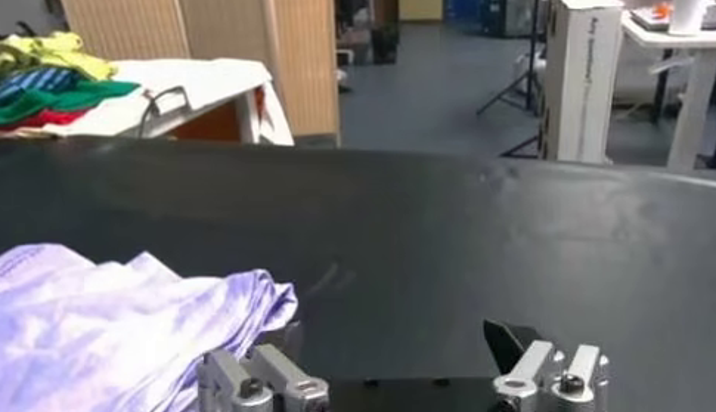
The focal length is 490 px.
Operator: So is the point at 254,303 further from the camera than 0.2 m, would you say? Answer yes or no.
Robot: yes
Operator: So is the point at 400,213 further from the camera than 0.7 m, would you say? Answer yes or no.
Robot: no
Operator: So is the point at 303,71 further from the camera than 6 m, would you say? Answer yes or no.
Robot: no
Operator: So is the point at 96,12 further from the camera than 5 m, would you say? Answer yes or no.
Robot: no
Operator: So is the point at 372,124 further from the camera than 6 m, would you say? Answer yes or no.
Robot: no
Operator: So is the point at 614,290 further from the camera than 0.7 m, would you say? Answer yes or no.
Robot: no
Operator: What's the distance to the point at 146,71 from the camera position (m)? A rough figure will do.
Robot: About 1.2 m.
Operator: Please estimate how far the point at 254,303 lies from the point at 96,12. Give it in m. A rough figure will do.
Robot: 2.4 m or so.
